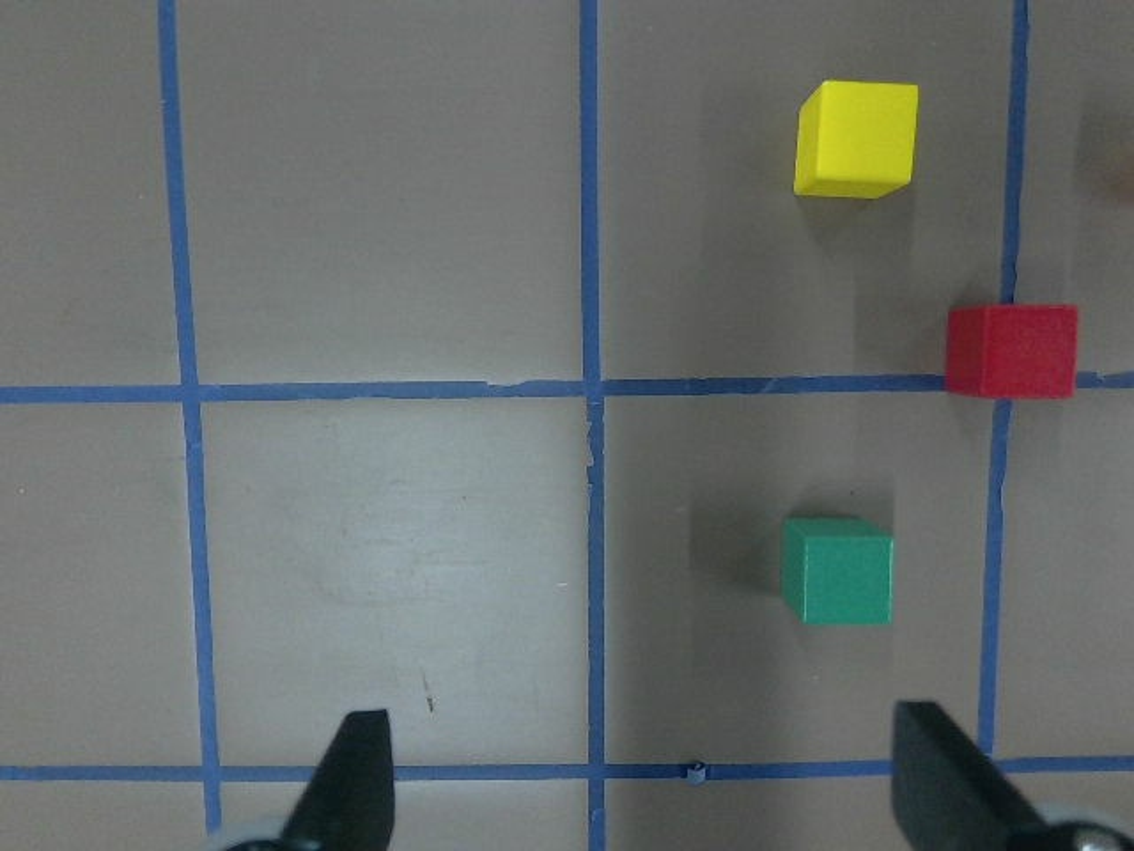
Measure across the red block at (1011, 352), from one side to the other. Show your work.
Real size ≈ 4.8 cm
Edge pixels: (1011, 305), (1011, 398)
Apparent size = 398 - 305 = 93 px
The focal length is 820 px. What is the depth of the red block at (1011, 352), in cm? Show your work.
Depth = focal length × real size / apparent size = 820 × 4.8 / 93 = 42.3 cm
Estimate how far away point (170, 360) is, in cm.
48.3
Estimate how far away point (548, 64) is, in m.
0.465
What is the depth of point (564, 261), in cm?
47.6
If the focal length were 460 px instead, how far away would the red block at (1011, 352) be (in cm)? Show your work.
Depth = focal length × real size / apparent size = 460 × 4.8 / 93 = 23.7 cm
